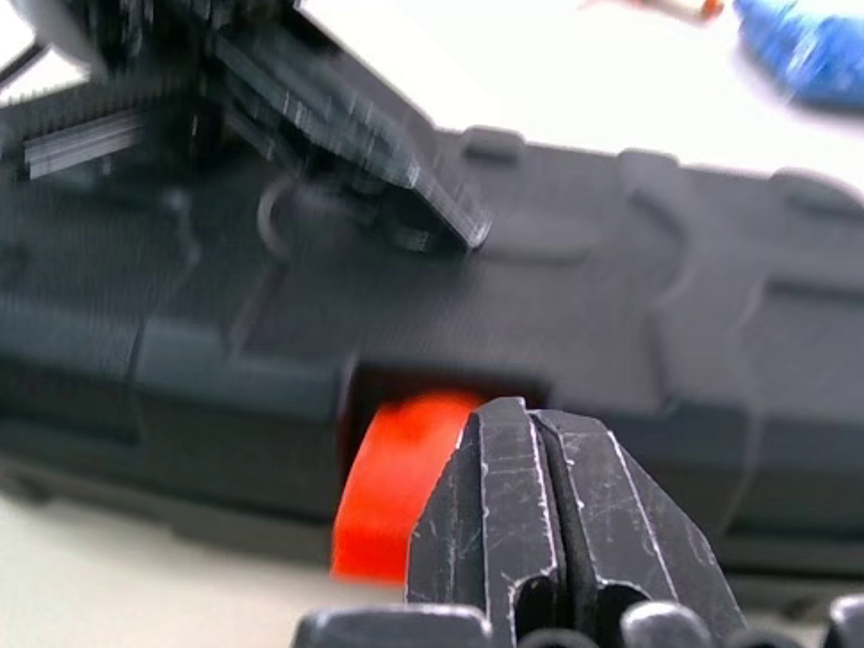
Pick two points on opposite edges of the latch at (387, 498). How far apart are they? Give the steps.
True size: about 3.6 cm
Endpoints: (352, 581), (432, 394)
Size in pixels = sqrt((432 - 352)^2 + (581 - 394)^2) = 203 px
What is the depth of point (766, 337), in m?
0.148
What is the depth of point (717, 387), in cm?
13.3
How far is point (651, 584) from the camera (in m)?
0.063
